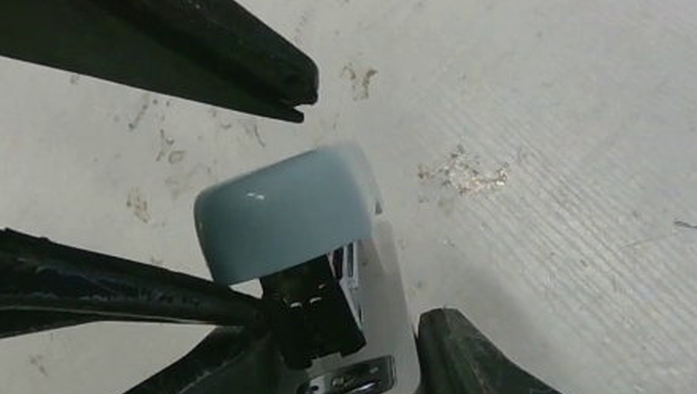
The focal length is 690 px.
> Tell me how much more distant the spot at pixel (x=149, y=192) is than the spot at pixel (x=656, y=155).
0.106 m farther.
> Tell me how much more distant the spot at pixel (x=474, y=71) is than the spot at pixel (x=360, y=198).
0.180 m farther.
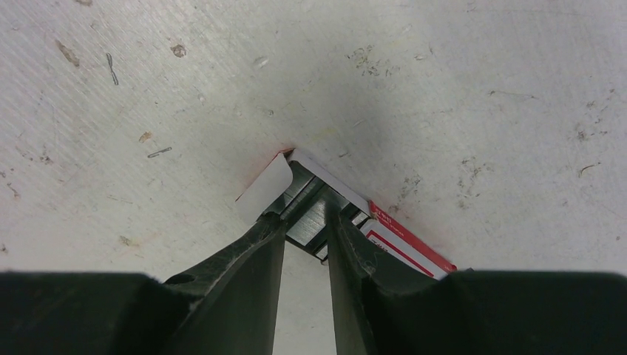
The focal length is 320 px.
> Tell me how much more distant the spot at pixel (x=361, y=69) is than the spot at pixel (x=581, y=298).
0.099 m farther.
